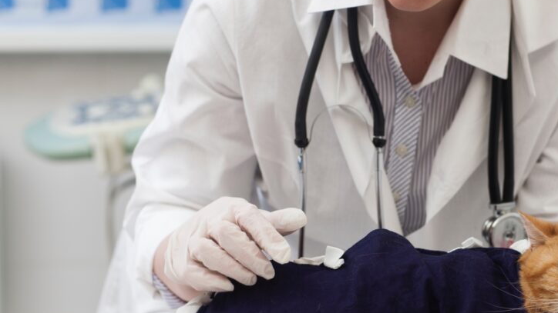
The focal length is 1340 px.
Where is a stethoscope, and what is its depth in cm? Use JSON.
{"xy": [499, 118], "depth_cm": 131.2}
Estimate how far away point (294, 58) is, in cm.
132.5
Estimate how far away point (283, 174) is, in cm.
138.1
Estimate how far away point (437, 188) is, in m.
1.342
